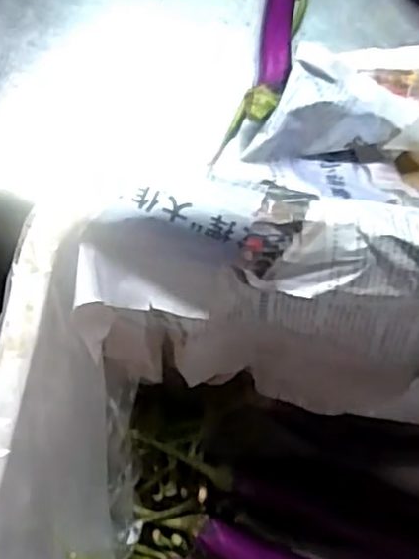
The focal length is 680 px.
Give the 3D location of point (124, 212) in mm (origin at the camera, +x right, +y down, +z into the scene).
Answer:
(-46, -35, 371)

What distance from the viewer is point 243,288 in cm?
43.0

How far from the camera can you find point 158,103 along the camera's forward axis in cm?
51.5

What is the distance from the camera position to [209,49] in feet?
1.75

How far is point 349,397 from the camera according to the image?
47.6cm

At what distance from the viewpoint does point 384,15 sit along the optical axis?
556mm

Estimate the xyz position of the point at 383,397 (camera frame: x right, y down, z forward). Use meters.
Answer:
(0.118, 0.081, 0.465)

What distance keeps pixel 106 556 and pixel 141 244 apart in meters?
0.26

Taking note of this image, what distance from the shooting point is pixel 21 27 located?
0.53 m

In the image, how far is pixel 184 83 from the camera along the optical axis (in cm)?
52.0

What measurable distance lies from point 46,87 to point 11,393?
26.8 cm

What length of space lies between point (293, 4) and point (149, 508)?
421 millimetres

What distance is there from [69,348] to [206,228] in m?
0.11

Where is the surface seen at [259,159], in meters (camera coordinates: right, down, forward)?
(0.034, -0.082, 0.482)

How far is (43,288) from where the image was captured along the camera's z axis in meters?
0.35

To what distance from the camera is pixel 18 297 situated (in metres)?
0.35

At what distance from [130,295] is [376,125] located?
0.694 ft
